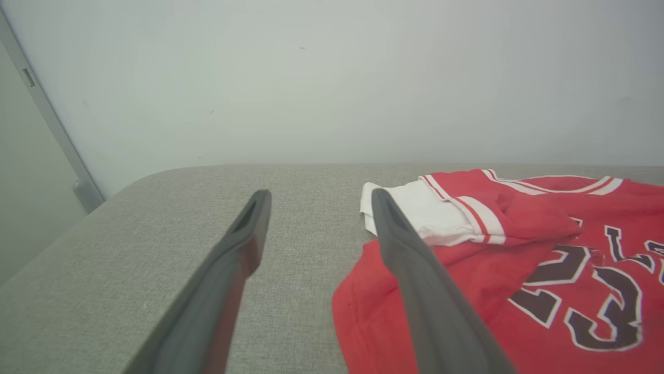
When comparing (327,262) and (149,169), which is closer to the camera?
(327,262)

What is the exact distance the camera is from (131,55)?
0.50 metres

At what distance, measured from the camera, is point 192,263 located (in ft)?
0.77

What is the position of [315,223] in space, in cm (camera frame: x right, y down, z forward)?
(-1.8, 4.9, 27.6)

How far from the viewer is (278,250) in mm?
243

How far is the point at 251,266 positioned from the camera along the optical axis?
0.268ft

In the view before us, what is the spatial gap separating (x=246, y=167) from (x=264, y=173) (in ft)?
0.15

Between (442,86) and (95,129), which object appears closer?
(442,86)

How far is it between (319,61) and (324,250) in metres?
0.38

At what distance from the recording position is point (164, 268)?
0.23 metres

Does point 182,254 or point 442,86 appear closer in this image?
point 182,254

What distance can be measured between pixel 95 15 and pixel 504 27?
30.04 inches

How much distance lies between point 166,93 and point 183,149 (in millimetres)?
130

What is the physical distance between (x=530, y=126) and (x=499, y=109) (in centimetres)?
8.3

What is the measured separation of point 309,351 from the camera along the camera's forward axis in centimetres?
16.7

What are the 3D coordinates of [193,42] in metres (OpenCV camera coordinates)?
(-0.265, -0.259, 0.477)

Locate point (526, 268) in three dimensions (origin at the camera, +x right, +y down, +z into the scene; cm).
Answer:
(15.2, 7.1, 19.3)

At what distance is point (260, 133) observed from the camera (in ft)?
1.85

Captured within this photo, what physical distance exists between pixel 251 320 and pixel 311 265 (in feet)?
0.21

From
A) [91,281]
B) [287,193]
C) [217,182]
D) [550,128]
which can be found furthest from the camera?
[550,128]

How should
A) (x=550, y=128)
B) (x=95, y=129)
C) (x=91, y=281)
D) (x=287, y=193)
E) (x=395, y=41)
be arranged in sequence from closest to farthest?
(x=91, y=281), (x=287, y=193), (x=395, y=41), (x=550, y=128), (x=95, y=129)

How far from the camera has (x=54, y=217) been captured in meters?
0.57

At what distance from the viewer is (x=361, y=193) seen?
12.72 inches
